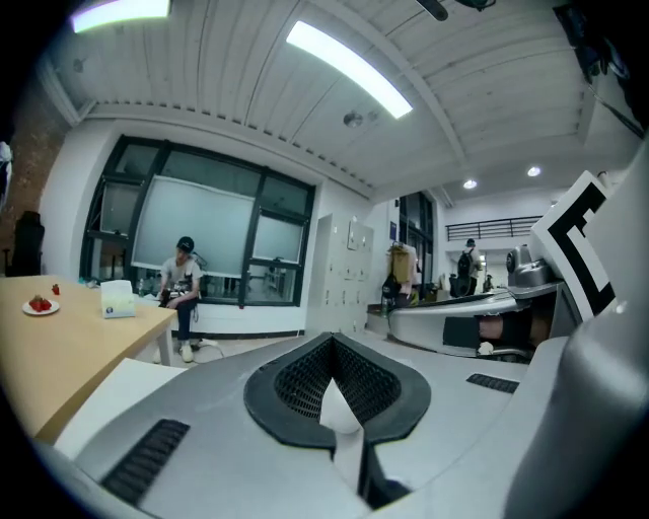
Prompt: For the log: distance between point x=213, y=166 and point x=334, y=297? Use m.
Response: Roughly 2.57 m.

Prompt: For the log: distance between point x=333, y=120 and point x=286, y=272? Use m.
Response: Roughly 2.23 m.

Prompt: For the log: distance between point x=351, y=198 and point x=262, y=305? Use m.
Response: Roughly 2.40 m.

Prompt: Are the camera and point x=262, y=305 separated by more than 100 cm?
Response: Yes.

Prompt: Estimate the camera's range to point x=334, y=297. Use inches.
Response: Roughly 78 in.

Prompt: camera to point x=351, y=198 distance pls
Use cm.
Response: Roughly 276 cm.

